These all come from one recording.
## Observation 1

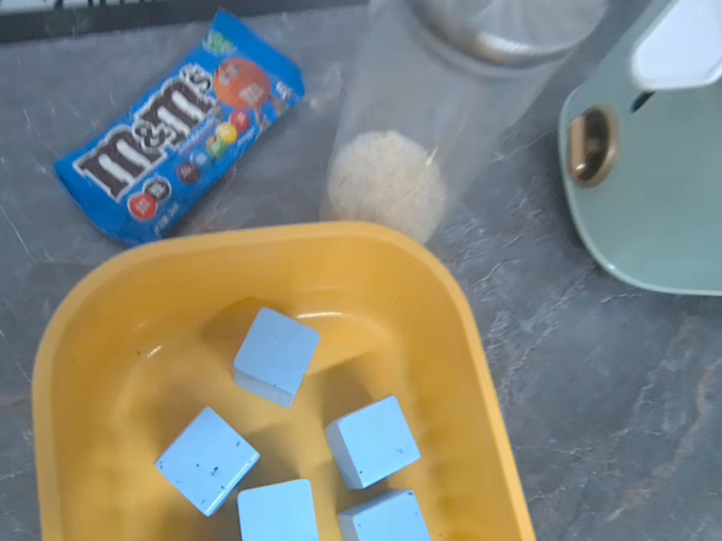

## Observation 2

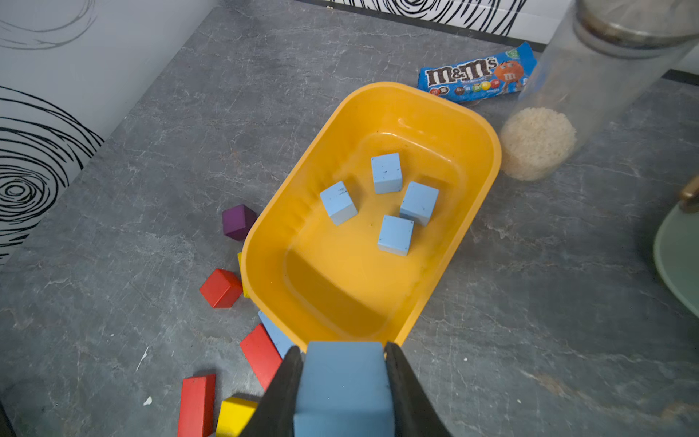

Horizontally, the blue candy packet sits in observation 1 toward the left.
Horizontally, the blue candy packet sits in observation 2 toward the right.
